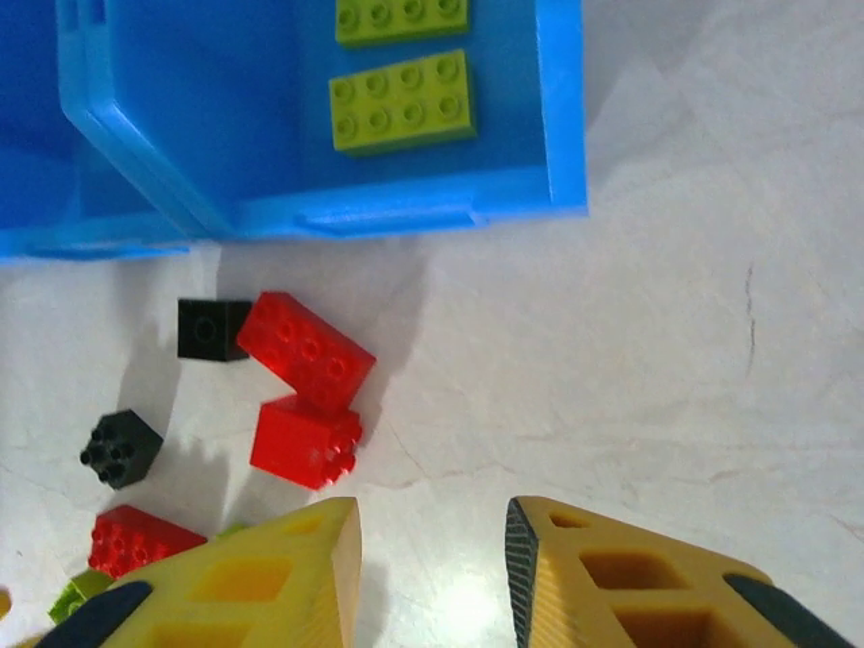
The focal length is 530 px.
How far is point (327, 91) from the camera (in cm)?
26.5
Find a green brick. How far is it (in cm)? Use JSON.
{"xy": [91, 581], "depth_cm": 31.1}
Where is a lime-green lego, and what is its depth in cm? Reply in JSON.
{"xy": [409, 104], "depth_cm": 23.0}
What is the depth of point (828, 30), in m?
0.201
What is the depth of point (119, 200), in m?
0.306
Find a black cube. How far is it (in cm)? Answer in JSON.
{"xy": [208, 323], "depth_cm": 26.8}
